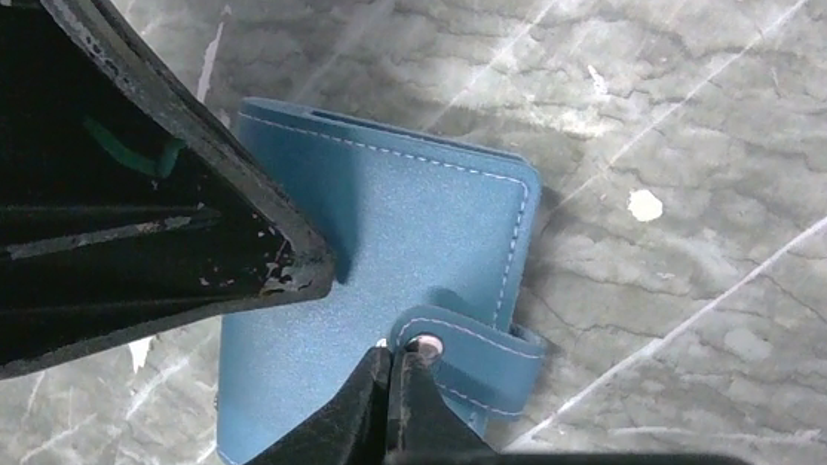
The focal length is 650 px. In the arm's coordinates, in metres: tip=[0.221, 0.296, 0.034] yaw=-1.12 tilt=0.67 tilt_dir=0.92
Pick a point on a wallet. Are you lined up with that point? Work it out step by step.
Wallet: at (416, 199)
Spot straight below the gripper: (434, 329)
Error right in the image ≈ 0.003 m
Error up in the image ≈ 0.038 m
Image right, in the arm's axes = (cos(yaw), sin(yaw)) = (cos(-1.12), sin(-1.12)) = (0.436, -0.900)
Image up, in the arm's axes = (-sin(yaw), cos(yaw)) = (0.900, 0.436)
Move = error right × image right + error up × image up = 0.003 × (0.436, -0.900) + 0.038 × (0.900, 0.436) = (0.036, 0.014) m
Target = tip + move = (0.221, 0.296) + (0.036, 0.014) = (0.257, 0.310) m
Length of the move = √(0.036² + 0.014²) = 0.039 m
Lined up (within 0.02 m)? 0.039 ≥ 0.02, so no
